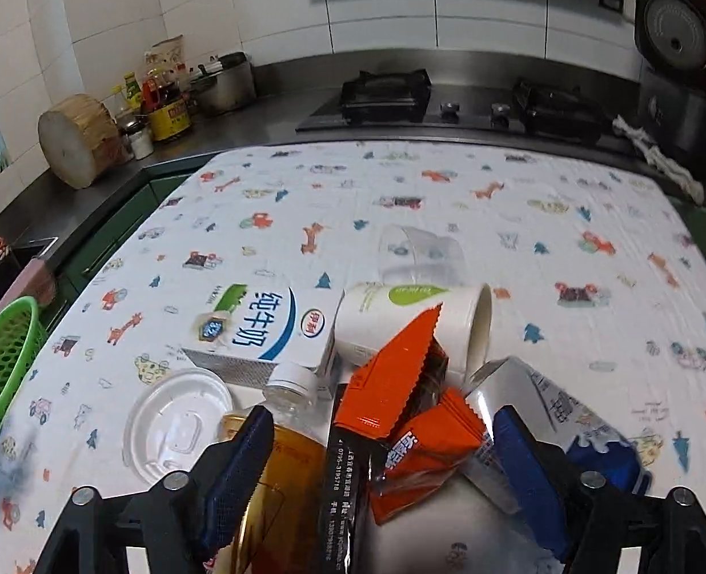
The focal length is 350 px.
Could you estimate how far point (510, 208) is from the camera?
0.357 meters

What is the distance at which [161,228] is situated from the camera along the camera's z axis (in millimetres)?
453

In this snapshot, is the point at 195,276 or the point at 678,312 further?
the point at 195,276

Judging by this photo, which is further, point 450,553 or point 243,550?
point 450,553

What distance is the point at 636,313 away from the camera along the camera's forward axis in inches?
9.01

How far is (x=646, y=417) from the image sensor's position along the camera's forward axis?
0.545ft

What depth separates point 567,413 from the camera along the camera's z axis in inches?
5.86

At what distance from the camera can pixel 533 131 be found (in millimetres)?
589

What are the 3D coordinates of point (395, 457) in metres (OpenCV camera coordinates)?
(0.015, 0.061, 0.115)

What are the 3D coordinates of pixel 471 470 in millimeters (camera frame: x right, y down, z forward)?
(56, 88, 146)

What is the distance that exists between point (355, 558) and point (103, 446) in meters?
0.231

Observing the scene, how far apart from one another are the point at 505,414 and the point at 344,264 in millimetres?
239

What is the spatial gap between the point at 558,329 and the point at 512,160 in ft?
1.031

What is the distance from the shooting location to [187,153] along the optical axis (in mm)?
759

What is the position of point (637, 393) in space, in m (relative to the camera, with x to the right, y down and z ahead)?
(0.202, 0.072, 0.180)

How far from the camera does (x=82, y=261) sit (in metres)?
0.638

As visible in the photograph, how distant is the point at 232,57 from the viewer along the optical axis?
33.58 inches

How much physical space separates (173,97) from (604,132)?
114.7 cm

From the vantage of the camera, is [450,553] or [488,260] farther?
[488,260]

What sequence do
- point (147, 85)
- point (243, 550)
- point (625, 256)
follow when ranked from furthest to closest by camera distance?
point (147, 85), point (625, 256), point (243, 550)

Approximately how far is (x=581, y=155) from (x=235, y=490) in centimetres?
67.6

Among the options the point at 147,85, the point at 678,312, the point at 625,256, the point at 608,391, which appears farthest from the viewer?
the point at 147,85

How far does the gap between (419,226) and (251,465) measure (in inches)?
11.81
